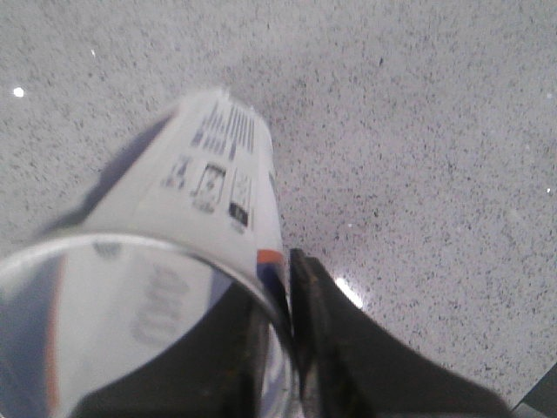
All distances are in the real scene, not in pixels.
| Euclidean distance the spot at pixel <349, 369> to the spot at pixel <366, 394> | 0.007 m |
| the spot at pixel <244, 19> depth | 0.320 m |
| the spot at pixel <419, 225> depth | 0.301 m |
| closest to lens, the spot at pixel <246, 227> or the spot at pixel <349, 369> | the spot at pixel <349, 369> |
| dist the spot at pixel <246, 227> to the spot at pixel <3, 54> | 0.264 m |
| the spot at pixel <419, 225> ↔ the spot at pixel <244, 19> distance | 0.196 m |
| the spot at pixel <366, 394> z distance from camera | 0.065 m |
